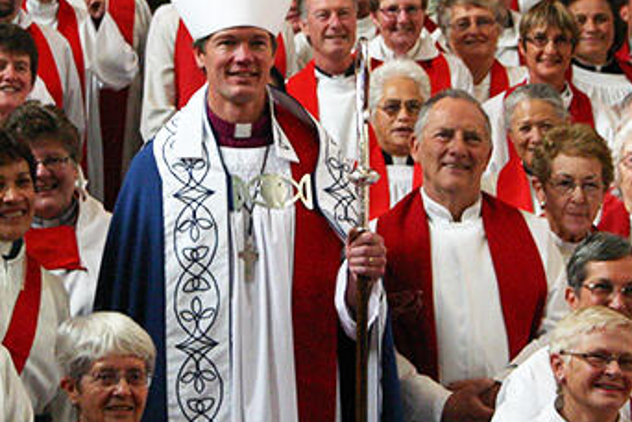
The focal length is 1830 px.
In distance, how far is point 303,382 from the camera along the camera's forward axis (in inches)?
188

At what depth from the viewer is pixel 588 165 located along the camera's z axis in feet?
17.5

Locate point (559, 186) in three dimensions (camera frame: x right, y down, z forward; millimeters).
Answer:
(706, -74, 5370)

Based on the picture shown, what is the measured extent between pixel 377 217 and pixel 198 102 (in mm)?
788

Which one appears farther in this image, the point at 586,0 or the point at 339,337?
the point at 586,0

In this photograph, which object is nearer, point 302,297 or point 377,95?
point 302,297

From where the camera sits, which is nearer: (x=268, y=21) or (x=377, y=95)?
(x=268, y=21)

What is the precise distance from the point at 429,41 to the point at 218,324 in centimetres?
254

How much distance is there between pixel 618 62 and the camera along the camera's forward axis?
7342mm

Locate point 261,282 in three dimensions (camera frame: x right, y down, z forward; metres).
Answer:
(-0.14, 0.19, 4.80)

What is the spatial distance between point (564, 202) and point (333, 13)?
5.25ft

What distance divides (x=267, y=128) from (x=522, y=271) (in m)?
0.88

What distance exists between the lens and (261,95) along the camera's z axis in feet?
15.7

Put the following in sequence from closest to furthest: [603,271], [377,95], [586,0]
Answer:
[603,271] → [377,95] → [586,0]

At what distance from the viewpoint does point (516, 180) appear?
623cm

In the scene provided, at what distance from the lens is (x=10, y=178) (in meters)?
4.86

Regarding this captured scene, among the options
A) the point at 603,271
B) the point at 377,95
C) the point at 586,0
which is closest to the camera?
the point at 603,271

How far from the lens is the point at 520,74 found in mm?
7368

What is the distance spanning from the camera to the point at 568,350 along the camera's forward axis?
443 centimetres

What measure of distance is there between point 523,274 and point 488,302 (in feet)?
0.41

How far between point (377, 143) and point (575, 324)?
1817 mm

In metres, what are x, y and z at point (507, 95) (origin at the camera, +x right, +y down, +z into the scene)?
(0.67, -0.41, 6.48)

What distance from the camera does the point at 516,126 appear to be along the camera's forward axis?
242 inches
